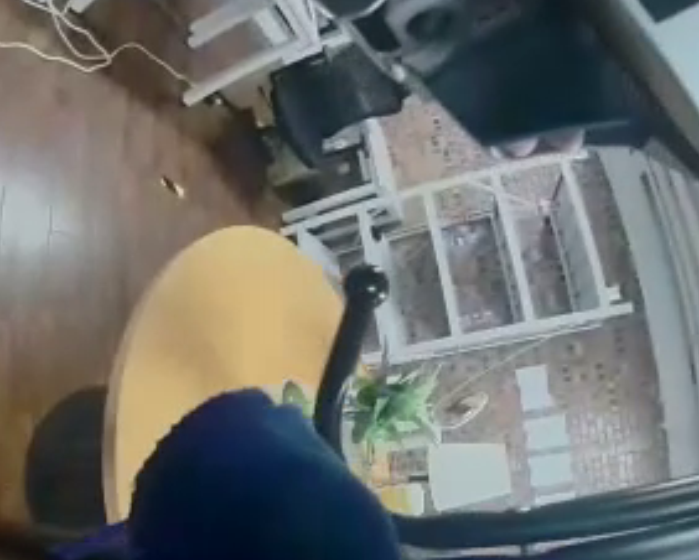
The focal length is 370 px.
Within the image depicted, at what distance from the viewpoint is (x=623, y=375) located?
2.163 m

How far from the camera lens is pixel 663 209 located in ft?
7.015

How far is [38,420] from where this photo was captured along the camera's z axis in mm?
793

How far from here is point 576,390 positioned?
2253 millimetres

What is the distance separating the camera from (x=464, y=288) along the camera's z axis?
2664 millimetres

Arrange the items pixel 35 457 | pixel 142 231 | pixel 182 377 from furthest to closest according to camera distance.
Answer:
pixel 142 231, pixel 35 457, pixel 182 377

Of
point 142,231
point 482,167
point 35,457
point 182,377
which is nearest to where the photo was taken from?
point 182,377

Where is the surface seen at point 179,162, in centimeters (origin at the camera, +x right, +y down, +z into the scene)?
(-78.5, -57.3, 171.8)

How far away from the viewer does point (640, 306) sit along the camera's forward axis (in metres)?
2.237

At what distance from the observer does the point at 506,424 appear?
2.361 metres

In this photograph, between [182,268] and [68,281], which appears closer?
[182,268]

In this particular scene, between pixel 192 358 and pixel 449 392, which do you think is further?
pixel 449 392

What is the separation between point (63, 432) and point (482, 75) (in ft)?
3.947

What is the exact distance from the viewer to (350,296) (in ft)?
0.555

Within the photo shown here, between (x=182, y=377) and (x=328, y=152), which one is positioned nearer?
(x=182, y=377)

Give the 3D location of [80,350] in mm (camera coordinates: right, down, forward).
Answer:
(-817, 174, 994)

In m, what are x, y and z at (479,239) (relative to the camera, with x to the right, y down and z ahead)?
(0.948, -0.323, 2.722)

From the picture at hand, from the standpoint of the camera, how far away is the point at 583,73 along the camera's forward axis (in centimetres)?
12.2

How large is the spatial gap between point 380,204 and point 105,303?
1.732m

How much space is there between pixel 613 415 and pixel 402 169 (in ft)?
8.008

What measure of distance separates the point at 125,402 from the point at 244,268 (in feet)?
1.115

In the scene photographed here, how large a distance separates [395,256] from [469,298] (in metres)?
0.656

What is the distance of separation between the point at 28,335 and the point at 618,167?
3.434 m
